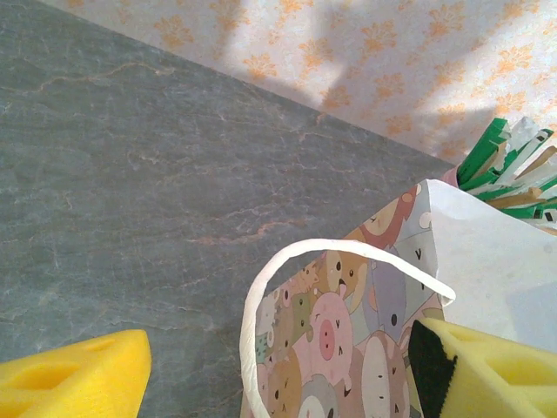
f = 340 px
If you stretched a string from the point at x=526, y=352 straight to the cartoon-printed bag @ x=348, y=331, how long would it be (centimeters)? A rough figure will do. Say it as you would aloud.
fifteen centimetres
If I'm looking through this camera, how far away is the cartoon-printed bag @ x=348, y=331 (centimeters)? A rough figure will do. Say it as you would aloud.
twenty-one centimetres
Do you think the point at x=526, y=352 or the point at x=167, y=280 is closer to the camera?
the point at x=526, y=352
